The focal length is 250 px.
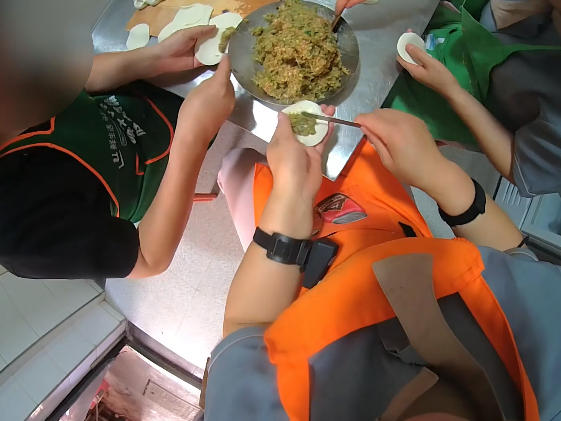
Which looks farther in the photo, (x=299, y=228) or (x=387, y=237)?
(x=387, y=237)

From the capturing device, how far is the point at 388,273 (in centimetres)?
21.6

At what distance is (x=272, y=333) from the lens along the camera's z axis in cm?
22.8

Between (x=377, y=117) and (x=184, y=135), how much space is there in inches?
10.10

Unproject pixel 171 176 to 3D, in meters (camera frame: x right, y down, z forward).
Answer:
(-0.158, -0.051, 0.334)

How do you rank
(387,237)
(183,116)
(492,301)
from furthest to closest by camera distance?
(387,237) → (183,116) → (492,301)

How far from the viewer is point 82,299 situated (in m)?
1.09

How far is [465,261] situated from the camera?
0.620 feet

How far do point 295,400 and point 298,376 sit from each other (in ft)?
0.08

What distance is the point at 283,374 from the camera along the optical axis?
177 mm

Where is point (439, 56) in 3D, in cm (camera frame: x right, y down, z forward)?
(36.2, -35.9, 39.7)

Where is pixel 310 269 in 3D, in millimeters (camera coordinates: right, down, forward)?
(39, 78, 319)

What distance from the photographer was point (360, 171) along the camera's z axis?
50.5 centimetres

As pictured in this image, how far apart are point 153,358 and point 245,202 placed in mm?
1517

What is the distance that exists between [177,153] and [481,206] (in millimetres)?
425

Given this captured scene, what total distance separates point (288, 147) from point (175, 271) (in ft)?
3.58

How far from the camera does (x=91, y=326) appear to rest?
3.376 feet

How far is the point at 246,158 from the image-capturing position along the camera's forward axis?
54.9 centimetres

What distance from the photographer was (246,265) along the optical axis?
0.33 metres

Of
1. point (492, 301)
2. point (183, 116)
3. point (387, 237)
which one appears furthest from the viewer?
point (387, 237)

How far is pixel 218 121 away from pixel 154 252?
227mm
